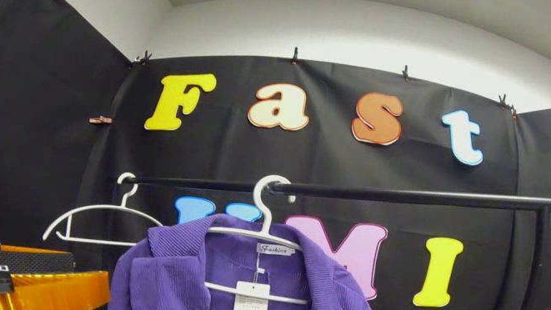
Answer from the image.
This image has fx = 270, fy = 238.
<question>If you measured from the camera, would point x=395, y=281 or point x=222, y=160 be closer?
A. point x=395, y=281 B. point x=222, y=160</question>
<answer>A</answer>
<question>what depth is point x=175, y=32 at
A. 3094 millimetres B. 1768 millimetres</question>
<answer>B</answer>
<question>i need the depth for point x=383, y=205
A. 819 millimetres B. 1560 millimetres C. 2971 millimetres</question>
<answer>A</answer>
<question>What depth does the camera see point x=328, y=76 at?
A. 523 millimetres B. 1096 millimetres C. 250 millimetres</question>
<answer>B</answer>
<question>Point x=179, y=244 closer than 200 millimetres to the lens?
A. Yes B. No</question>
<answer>B</answer>
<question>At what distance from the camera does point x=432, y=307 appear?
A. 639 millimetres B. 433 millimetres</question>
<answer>A</answer>
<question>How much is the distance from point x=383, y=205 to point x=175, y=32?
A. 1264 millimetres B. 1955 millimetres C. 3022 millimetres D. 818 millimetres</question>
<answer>B</answer>
